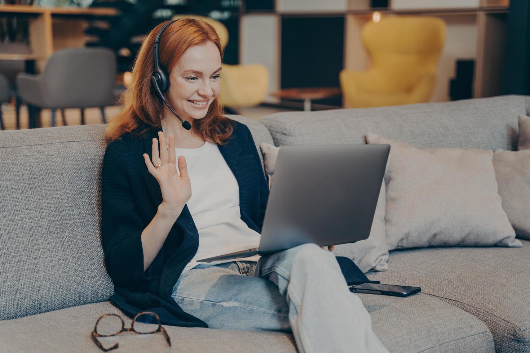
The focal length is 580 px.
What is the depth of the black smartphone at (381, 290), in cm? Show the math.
Edges: (350, 286), (418, 292)
True span across the view ≈ 18.5 cm
Span in pixels = sqrt((418 - 350)^2 + (292 - 286)^2) = 68 px
Depth = focal length * true span / span in pixels = 580 * 18.5 / 68 = 157.8 cm
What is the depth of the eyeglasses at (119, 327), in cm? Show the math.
Edges: (90, 336), (166, 330)
True span across the view ≈ 17.5 cm
Span in pixels = sqrt((166 - 90)^2 + (336 - 330)^2) = 76 px
Depth = focal length * true span / span in pixels = 580 * 17.5 / 76 = 133.6 cm
